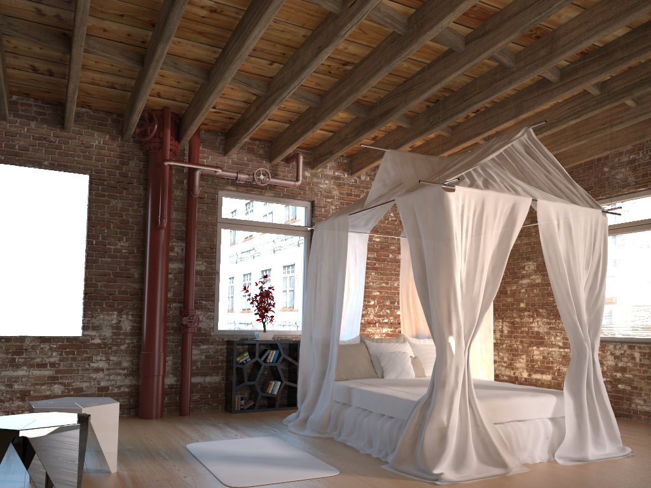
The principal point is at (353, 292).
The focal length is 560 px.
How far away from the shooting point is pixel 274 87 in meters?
5.42

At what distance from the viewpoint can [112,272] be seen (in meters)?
6.21

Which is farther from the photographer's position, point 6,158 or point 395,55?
point 6,158

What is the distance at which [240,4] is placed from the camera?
14.1ft

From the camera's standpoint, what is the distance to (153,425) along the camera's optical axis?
571 cm

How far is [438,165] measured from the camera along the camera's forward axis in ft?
16.2

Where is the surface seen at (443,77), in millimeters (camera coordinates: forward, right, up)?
(5016, 797, 1921)

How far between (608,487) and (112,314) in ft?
16.8

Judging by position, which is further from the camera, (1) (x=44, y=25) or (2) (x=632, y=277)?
(2) (x=632, y=277)

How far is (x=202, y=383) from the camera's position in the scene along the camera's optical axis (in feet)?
21.8

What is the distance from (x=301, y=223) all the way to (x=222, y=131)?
4.97 ft

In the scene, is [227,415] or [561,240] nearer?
[561,240]

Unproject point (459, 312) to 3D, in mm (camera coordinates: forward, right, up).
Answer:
(4023, 765, -142)

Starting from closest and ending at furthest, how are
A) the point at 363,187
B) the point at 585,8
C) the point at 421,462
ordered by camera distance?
the point at 421,462
the point at 585,8
the point at 363,187

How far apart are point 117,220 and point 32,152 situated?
106 centimetres

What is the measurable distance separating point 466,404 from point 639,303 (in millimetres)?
3660

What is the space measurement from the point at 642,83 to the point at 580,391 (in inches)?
116

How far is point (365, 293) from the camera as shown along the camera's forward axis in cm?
777

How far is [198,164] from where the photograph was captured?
20.2 feet

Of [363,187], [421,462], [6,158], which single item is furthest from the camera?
[363,187]

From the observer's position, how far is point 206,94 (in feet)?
17.7

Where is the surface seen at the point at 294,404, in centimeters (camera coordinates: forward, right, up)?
(694, -72, -139)

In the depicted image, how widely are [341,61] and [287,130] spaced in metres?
1.67
